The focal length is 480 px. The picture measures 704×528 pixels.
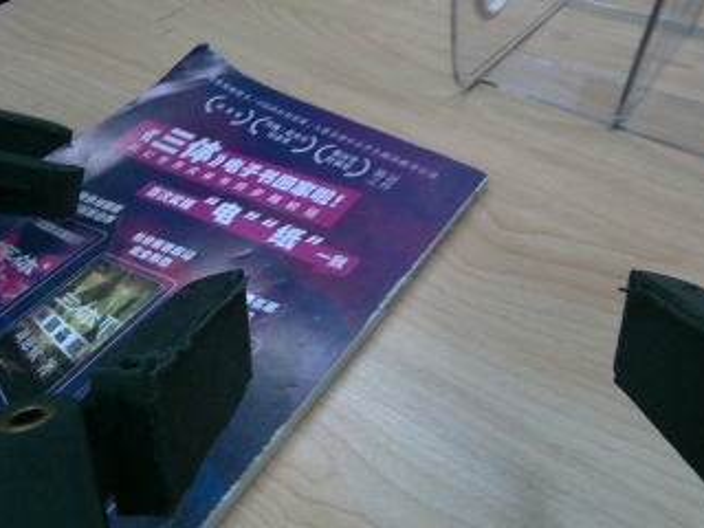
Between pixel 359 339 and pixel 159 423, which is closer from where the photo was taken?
pixel 159 423

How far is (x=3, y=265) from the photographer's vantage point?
0.213 meters

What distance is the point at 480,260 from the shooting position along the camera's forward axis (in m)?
0.192

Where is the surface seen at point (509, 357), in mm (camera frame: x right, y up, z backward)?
(56, -33, -166)

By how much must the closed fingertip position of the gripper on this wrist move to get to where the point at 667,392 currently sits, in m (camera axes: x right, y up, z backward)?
(0.034, -0.015, 0.037)

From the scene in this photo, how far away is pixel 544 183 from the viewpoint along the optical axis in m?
0.213

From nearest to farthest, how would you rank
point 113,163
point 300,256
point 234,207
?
point 300,256 < point 234,207 < point 113,163

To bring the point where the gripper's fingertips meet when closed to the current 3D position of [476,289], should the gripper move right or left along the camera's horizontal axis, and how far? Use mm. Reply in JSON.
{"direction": "right", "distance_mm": 31}

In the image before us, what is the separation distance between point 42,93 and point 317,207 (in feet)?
0.757

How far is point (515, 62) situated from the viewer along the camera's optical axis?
27.0 centimetres

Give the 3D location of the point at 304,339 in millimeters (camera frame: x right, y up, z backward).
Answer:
(-16, -27, -173)

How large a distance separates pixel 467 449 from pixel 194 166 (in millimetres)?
178

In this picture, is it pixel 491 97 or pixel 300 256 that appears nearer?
pixel 300 256

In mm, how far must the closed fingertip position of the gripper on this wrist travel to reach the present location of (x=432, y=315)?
72

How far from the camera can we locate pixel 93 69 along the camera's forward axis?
0.331 m

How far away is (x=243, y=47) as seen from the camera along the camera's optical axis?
32.3cm

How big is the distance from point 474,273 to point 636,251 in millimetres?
67

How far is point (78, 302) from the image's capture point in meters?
0.195

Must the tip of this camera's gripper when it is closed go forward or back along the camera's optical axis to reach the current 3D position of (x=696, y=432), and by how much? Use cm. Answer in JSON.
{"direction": "back", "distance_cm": 4.3}

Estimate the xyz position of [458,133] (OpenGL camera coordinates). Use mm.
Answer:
(55, 67, -242)

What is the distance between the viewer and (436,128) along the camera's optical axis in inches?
9.70

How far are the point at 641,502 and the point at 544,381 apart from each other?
4.4cm

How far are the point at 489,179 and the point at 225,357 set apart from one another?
0.557ft

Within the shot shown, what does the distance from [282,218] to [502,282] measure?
96 mm

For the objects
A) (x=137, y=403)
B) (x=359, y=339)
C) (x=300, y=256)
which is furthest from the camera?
(x=300, y=256)

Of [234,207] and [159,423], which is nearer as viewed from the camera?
[159,423]

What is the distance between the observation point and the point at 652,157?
8.38 inches
